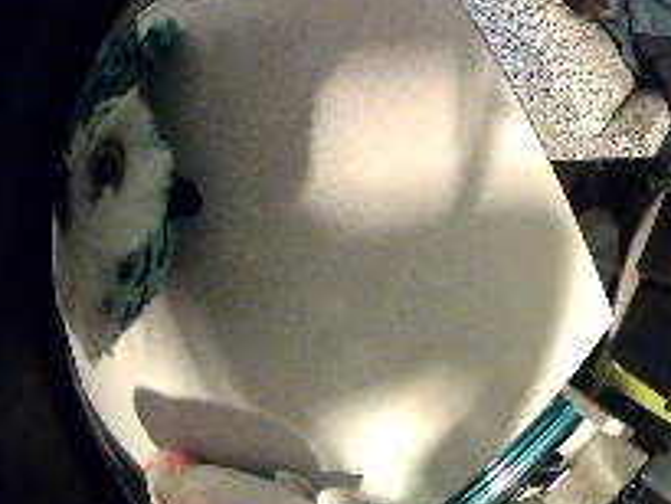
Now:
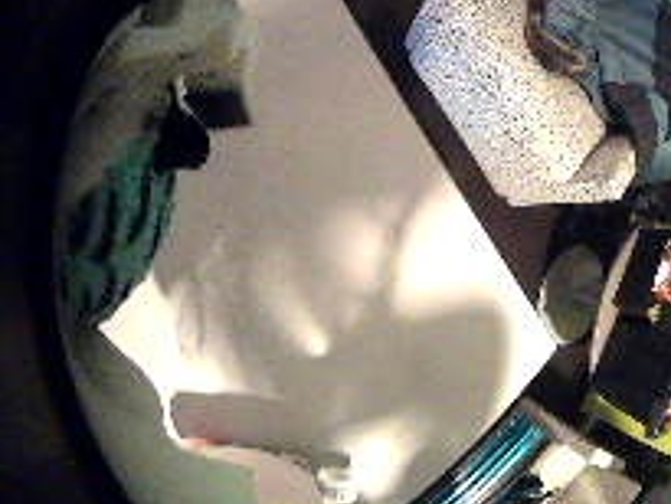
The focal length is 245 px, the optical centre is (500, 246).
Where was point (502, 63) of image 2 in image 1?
[527, 2]
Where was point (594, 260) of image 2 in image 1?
[610, 223]
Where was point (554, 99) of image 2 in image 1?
[583, 45]
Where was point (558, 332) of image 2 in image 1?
hidden
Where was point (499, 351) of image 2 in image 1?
[554, 324]
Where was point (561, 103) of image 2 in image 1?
[590, 49]
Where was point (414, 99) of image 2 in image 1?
hidden
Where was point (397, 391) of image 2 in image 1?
[424, 385]
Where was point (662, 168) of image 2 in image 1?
out of view
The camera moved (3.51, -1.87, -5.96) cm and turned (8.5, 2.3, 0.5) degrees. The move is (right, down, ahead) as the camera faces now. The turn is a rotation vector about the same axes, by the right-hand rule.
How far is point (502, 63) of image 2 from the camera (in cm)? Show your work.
Match in image 1: (527, 2)
Lens distortion: too large to triangulate
Depth by eye: about 55.5 cm
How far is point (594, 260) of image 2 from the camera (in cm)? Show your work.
Match in image 1: (610, 223)
Lens distortion: small
Without the rotation = (610, 223) rotated by (-8.5, -2.3, -0.5) degrees = (598, 259)
Parallax in x = 598 - 594 = 4 px, too small to triangulate
Depth by eye: about 155.5 cm
